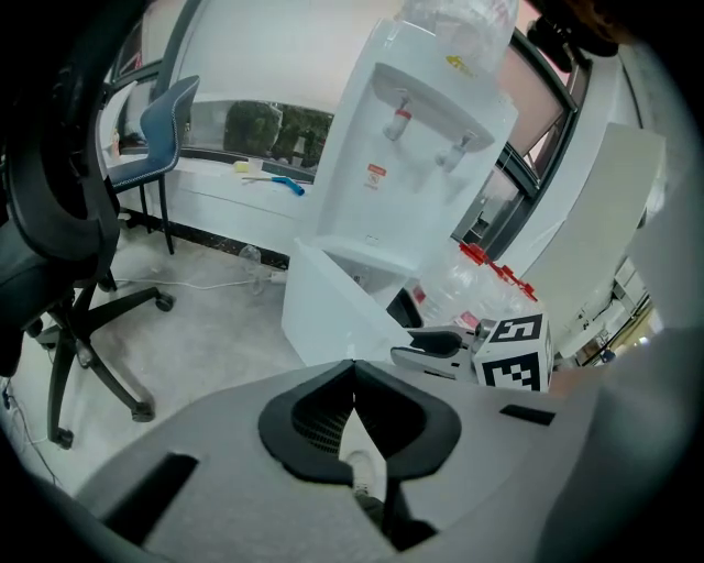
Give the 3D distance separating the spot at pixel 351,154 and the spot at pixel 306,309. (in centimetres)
33.4 cm
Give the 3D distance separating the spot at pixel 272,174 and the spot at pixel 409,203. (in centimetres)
77.5 cm
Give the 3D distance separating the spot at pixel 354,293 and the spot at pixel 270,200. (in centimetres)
57.2 cm
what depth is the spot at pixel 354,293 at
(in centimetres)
28.8 cm
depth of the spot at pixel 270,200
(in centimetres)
59.8 cm
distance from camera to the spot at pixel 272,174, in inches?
28.5 in
